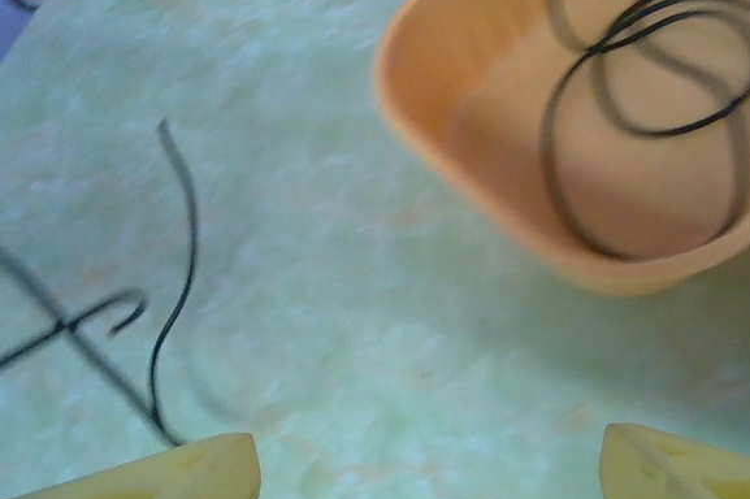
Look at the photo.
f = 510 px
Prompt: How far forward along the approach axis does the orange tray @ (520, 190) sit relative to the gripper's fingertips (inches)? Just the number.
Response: 6.2

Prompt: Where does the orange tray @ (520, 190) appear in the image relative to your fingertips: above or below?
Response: above

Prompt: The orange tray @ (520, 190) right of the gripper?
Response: yes

